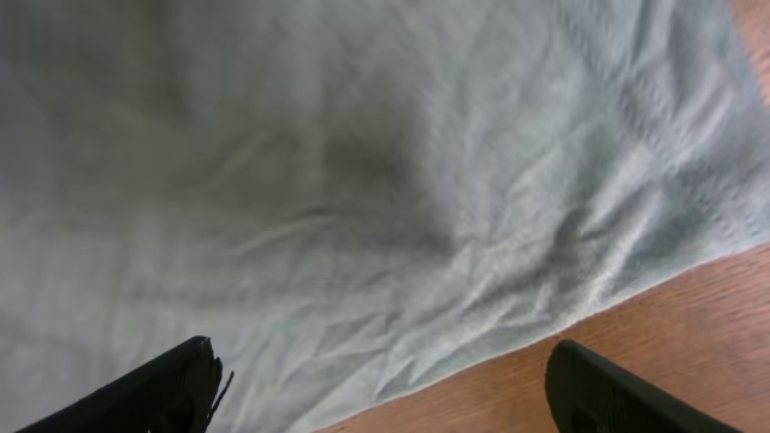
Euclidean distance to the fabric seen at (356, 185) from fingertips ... 5.5 centimeters
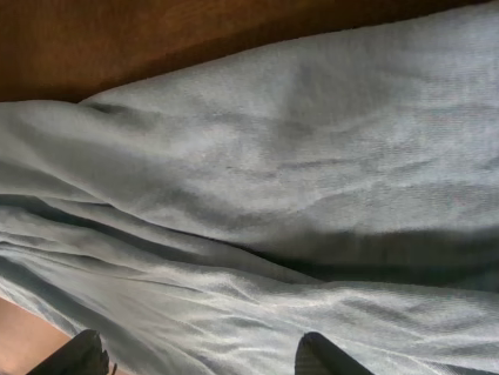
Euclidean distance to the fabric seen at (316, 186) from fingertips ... 7.2 centimeters
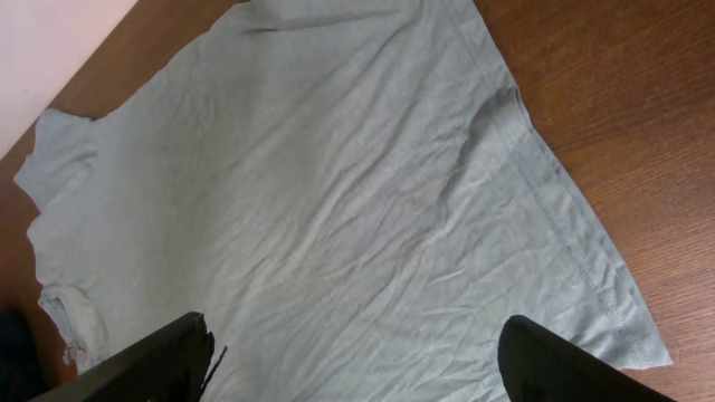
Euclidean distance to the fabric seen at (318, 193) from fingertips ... 27.5 centimeters
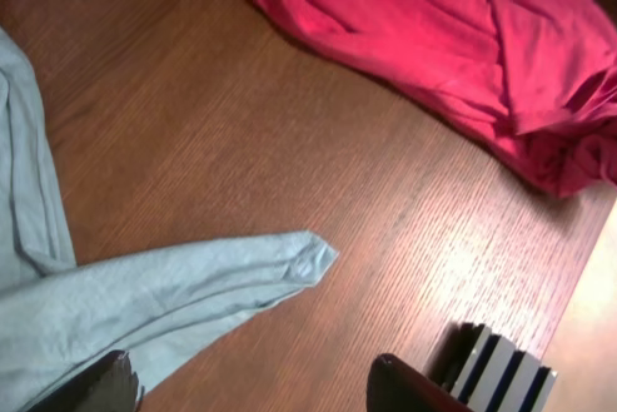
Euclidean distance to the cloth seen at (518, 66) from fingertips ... 35.9 centimeters
